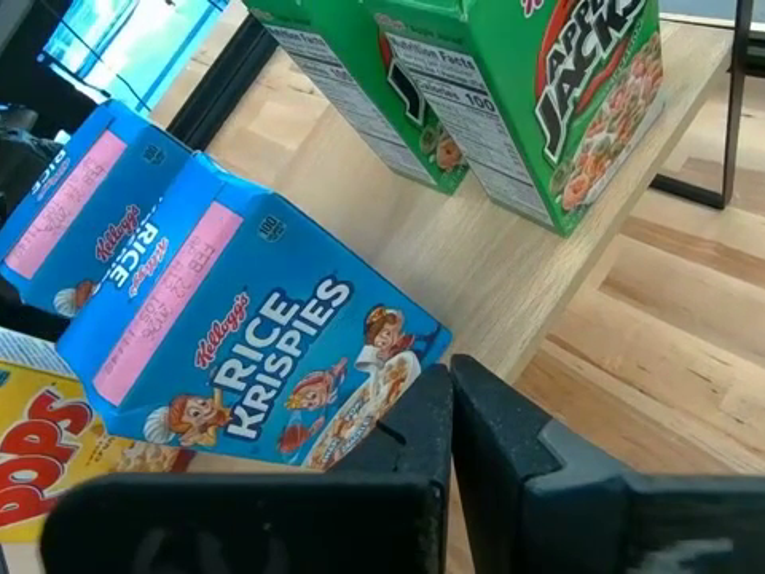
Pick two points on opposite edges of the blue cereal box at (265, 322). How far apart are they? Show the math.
True size ≈ 7.1 cm
Endpoints: (169, 444), (332, 237)
Apparent size = √((332 − 169)² + (444 − 237)²) = 263 px
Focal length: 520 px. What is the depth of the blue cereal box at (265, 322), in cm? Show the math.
Distance = focal length × true size / apparent size = 520 × 7.1 / 263 = 14.0 cm
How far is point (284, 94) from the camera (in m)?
0.623
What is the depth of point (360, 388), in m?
0.188
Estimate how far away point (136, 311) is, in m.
0.128
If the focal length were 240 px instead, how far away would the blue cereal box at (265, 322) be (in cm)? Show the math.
Distance = focal length × true size / apparent size = 240 × 7.1 / 263 = 6.5 cm
